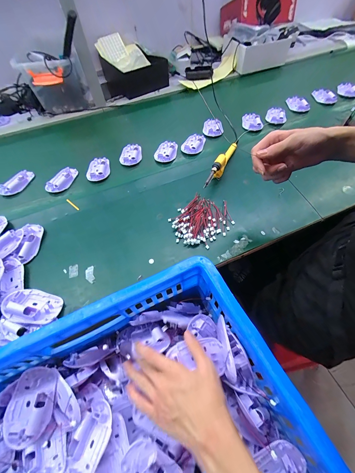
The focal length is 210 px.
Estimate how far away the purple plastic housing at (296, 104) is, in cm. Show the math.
Opposite edges: (285, 102), (310, 107)
Real size parallel to the image plane ≈ 8.4 cm
Size in the image = √((310 - 285)² + (107 - 102)²) = 25 px
Distance from the camera = focal length · real size / size in the image = 210 · 8.4 / 25 = 70.6 cm
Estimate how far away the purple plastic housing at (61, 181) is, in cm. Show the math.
Opposite edges: (48, 192), (76, 168)
Real size parallel to the image plane ≈ 9.9 cm
Size in the image = √((76 - 48)² + (192 - 168)²) = 37 px
Distance from the camera = focal length · real size / size in the image = 210 · 9.9 / 37 = 56.2 cm
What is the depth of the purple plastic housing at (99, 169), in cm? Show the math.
Opposite edges: (98, 157), (97, 182)
Real size parallel to the image plane ≈ 6.9 cm
Size in the image = √((98 - 97)² + (182 - 157)²) = 25 px
Distance from the camera = focal length · real size / size in the image = 210 · 6.9 / 25 = 58.0 cm
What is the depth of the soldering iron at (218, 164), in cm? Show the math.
Opposite edges: (237, 141), (203, 187)
Real size parallel to the image plane ≈ 14.5 cm
Size in the image = √((237 - 203)² + (187 - 141)²) = 57 px
Distance from the camera = focal length · real size / size in the image = 210 · 14.5 / 57 = 53.4 cm
